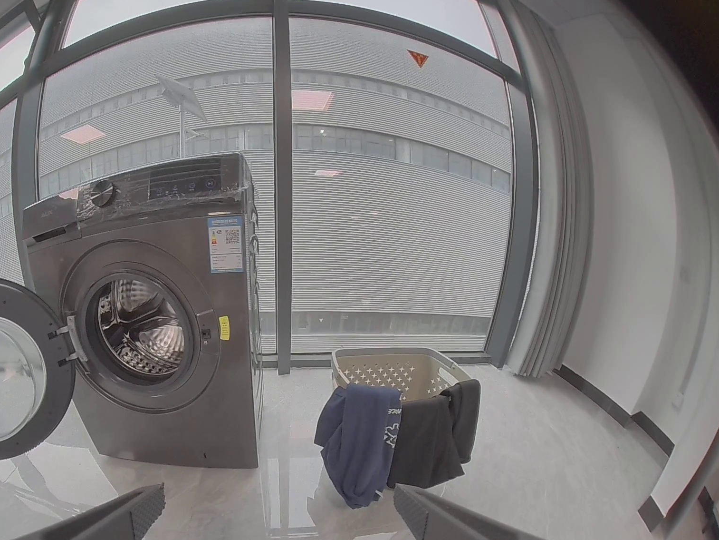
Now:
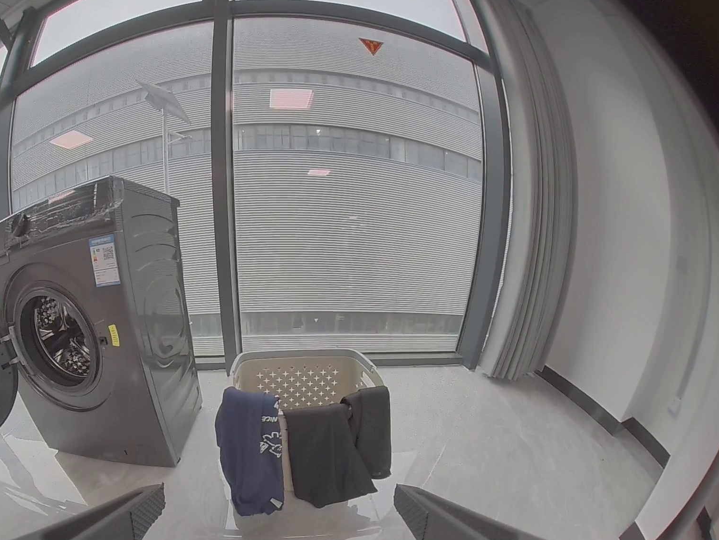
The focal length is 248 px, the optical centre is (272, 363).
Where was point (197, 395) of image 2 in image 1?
[261, 394]
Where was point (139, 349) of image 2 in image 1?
[249, 343]
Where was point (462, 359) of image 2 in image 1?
[491, 359]
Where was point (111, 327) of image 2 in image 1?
[223, 318]
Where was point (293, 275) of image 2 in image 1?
[345, 275]
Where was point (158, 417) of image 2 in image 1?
[255, 416]
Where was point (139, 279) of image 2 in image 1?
[249, 269]
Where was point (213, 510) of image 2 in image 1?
[309, 508]
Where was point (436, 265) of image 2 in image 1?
[470, 269]
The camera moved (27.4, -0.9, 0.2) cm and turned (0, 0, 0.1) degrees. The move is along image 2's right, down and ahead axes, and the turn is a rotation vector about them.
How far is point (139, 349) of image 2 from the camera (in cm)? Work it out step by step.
Match in image 1: (249, 343)
Lens distortion: too large to triangulate
Depth ≈ 56.1 cm
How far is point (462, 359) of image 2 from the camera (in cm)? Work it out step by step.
Match in image 1: (491, 359)
Lens distortion: too large to triangulate
Depth ≈ 138.1 cm
